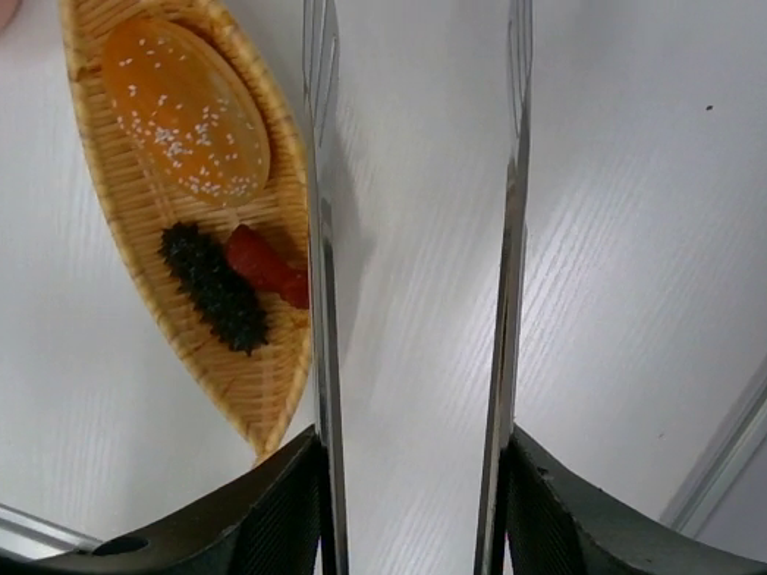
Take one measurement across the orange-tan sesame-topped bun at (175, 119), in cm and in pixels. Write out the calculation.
Real size ~ 5.1 cm
Opposite edges: (141, 148), (233, 72)
Size in the image = sqrt((233 - 141)**2 + (148 - 72)**2) = 119 px
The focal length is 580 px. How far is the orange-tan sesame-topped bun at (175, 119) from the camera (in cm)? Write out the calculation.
Depth = focal length * real size / size in the image = 580 * 5.1 / 119 = 24.9 cm
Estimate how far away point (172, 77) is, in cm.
23.1
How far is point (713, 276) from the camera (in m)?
0.28
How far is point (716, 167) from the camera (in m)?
0.26
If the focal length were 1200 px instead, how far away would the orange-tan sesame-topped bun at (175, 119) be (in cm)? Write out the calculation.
Depth = focal length * real size / size in the image = 1200 * 5.1 / 119 = 51.4 cm
